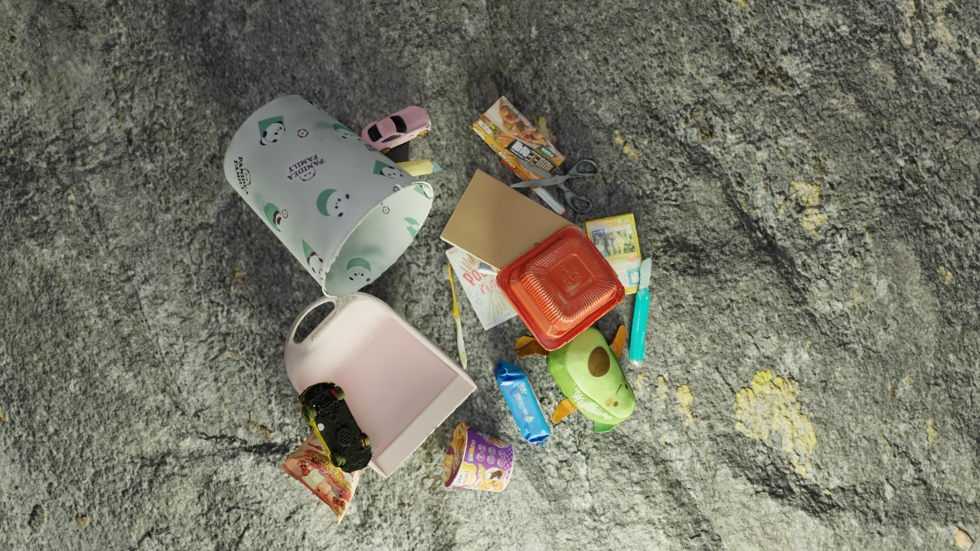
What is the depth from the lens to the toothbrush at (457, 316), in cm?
123.2
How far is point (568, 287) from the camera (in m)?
1.118
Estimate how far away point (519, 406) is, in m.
1.186
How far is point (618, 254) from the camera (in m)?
1.219
